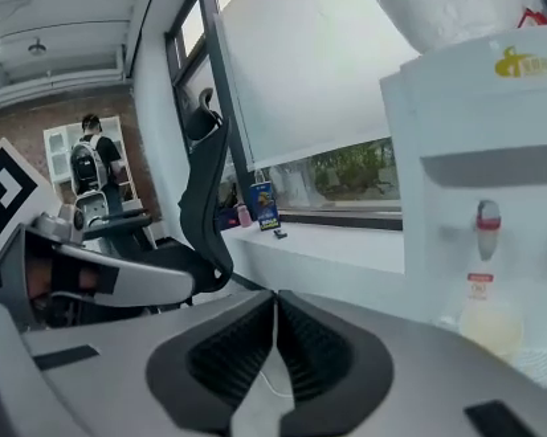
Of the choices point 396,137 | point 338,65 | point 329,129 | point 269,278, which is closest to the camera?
point 396,137

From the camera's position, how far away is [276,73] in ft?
3.016

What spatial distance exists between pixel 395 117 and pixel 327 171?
0.888 metres

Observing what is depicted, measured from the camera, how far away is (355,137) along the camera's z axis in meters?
0.787

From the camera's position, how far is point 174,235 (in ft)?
8.263

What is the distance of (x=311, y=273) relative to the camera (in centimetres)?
80.6

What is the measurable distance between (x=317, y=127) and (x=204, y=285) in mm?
862

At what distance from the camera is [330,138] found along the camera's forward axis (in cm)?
87.6

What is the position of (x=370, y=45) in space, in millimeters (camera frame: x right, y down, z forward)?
(382, -661, 560)

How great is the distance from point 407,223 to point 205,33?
1686 millimetres

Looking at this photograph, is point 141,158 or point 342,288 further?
point 141,158

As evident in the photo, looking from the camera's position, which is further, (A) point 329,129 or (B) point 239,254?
(B) point 239,254

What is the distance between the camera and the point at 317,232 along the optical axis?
97.1cm

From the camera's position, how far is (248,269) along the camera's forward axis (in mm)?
1215

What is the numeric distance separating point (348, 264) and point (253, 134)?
1001 mm

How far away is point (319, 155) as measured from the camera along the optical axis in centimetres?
101.5

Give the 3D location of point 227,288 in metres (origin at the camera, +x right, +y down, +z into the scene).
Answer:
(-0.329, 0.502, 1.400)

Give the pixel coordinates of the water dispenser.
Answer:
(523,191)
